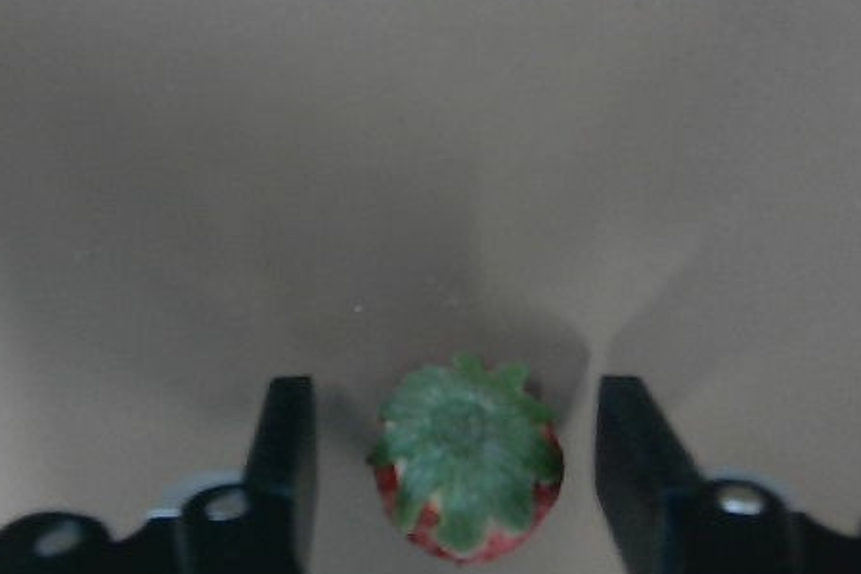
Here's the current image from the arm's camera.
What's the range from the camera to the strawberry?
13.6 cm
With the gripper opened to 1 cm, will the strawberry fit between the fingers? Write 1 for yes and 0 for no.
0
